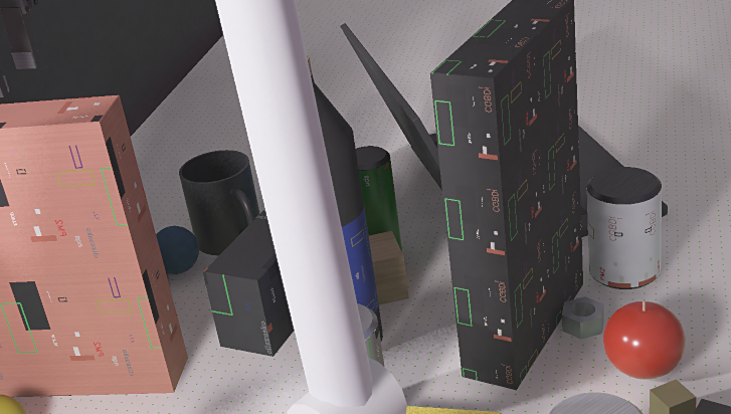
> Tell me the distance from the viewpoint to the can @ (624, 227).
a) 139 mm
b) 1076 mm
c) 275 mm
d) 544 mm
b
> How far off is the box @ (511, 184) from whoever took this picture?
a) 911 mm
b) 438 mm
a
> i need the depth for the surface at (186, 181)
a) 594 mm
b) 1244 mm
b
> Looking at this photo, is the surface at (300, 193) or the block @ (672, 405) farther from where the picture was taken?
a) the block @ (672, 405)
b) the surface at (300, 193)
a
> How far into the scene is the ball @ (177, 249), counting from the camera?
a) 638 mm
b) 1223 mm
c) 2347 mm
b
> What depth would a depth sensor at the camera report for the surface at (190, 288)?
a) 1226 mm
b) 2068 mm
a
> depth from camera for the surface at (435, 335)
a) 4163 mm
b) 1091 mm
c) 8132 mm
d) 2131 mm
b
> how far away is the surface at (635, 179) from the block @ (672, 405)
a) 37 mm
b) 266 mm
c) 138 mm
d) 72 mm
b
